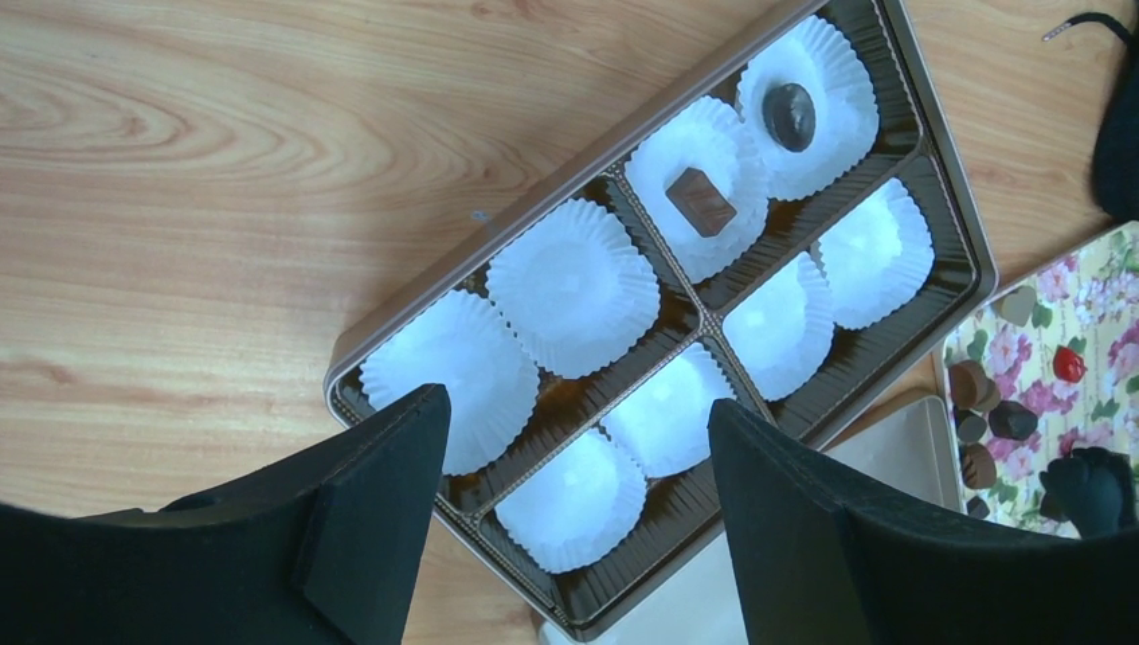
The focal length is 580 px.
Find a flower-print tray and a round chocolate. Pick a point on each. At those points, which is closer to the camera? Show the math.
Flower-print tray: at (1085, 315), depth ~ 44.7 cm
Round chocolate: at (789, 106), depth ~ 30.6 cm
Comparison: 30.6 < 44.7
Closer: round chocolate
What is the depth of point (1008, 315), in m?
0.407
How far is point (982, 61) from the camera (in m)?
0.362
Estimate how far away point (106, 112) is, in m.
0.235
